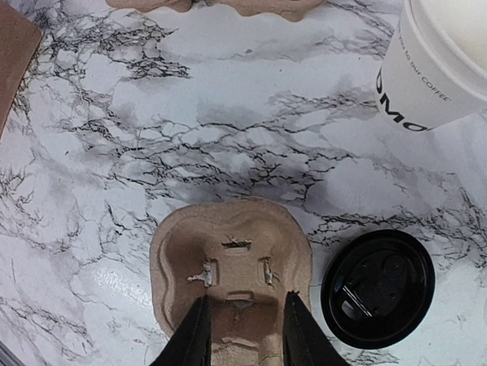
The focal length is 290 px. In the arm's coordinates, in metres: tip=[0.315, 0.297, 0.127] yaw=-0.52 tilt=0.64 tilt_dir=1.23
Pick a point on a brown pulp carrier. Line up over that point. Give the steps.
Brown pulp carrier: at (231, 271)
Where the gripper would land: (264, 262)
Error right in the picture ≈ -0.026 m
Error up in the picture ≈ -0.008 m
Picture right, in the arm's axes = (cos(yaw), sin(yaw)) = (cos(-0.52), sin(-0.52)) = (0.868, -0.497)
Picture up, in the arm's axes = (-sin(yaw), cos(yaw)) = (0.497, 0.868)
Move = error right × picture right + error up × picture up = -0.026 × (0.868, -0.497) + (-0.008) × (0.497, 0.868) = (-0.027, 0.006) m
New position = tip + move = (0.315, 0.297) + (-0.027, 0.006) = (0.288, 0.303) m
Distance to move = √((-0.027)² + 0.006²) = 0.028 m
Lined up before moving (within 0.02 m)? 0.028 ≥ 0.02, so no
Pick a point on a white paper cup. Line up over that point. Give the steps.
White paper cup: at (436, 68)
Where the gripper would land: (264, 262)
Error right in the picture ≈ 0.090 m
Error up in the picture ≈ 0.098 m
Picture right, in the arm's axes = (cos(yaw), sin(yaw)) = (cos(-0.52), sin(-0.52)) = (0.868, -0.497)
Picture up, in the arm's axes = (-sin(yaw), cos(yaw)) = (0.497, 0.868)
Move = error right × picture right + error up × picture up = 0.090 × (0.868, -0.497) + 0.098 × (0.497, 0.868) = (0.127, 0.040) m
New position = tip + move = (0.315, 0.297) + (0.127, 0.040) = (0.442, 0.337) m
Distance to move = √(0.127² + 0.040²) = 0.133 m
Lined up before moving (within 0.02 m)? 0.133 ≥ 0.02, so no
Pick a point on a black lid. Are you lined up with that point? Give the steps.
Black lid: at (377, 288)
Where the gripper would land: (264, 262)
Error right in the picture ≈ 0.087 m
Error up in the picture ≈ -0.026 m
Picture right, in the arm's axes = (cos(yaw), sin(yaw)) = (cos(-0.52), sin(-0.52)) = (0.868, -0.497)
Picture up, in the arm's axes = (-sin(yaw), cos(yaw)) = (0.497, 0.868)
Move = error right × picture right + error up × picture up = 0.087 × (0.868, -0.497) + (-0.026) × (0.497, 0.868) = (0.063, -0.066) m
New position = tip + move = (0.315, 0.297) + (0.063, -0.066) = (0.378, 0.231) m
Distance to move = √(0.063² + (-0.066)²) = 0.091 m
Lined up (within 0.02 m)? 0.091 ≥ 0.02, so no
